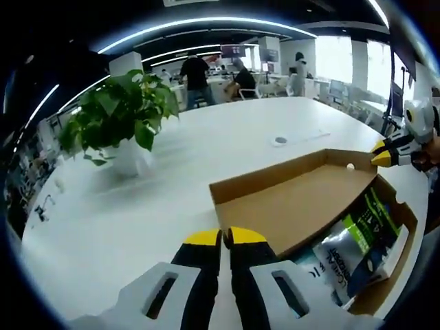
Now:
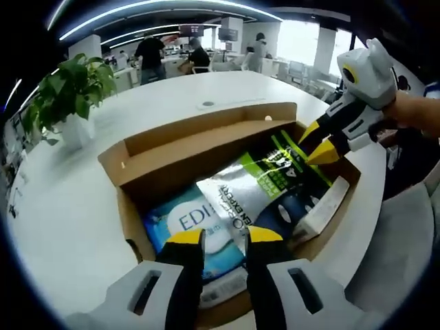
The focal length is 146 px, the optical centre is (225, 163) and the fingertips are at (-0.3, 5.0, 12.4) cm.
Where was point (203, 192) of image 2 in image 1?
[316, 255]
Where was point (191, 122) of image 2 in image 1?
[279, 169]
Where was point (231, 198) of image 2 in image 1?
[338, 258]
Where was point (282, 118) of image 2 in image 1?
[364, 168]
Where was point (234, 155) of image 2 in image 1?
[339, 218]
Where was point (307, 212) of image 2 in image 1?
[383, 260]
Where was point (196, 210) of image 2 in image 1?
[309, 272]
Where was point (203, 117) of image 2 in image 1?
[290, 163]
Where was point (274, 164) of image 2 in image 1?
[366, 223]
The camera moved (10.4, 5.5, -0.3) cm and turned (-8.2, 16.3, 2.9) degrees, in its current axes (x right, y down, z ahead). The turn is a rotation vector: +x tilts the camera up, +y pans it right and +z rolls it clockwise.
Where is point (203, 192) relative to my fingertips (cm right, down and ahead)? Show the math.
Same point in image 1: (316, 255)
Lens distortion: too large to triangulate
Estimated depth ≈ 17.2 cm
Right of the camera = (x − centre x) × depth ÷ focal length = (203 − 225) × 17.2 ÷ 146 = -2.6 cm
Down from the camera = (y − centre y) × depth ÷ focal length = (192 − 163) × 17.2 ÷ 146 = 3.4 cm
From the fingertips = (right, down, depth) − fingertips = (-2.6, 3.4, 17.2) − (-0.3, 5.0, 12.4) = (-2.3, -1.6, 4.8) cm
If I closed now, would that point be between the fingertips? no
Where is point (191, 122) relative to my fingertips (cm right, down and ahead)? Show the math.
Same point in image 1: (279, 169)
Lens distortion: too large to triangulate
Estimated depth ≈ 29.4 cm
Right of the camera ≈ -7.2 cm
Down from the camera ≈ -8.8 cm
From the fingertips = (right, down, depth) − fingertips = (-7.2, -8.8, 29.4) − (-0.3, 5.0, 12.4) = (-6.9, -13.8, 17.0) cm
If I closed now, would that point be between the fingertips? no
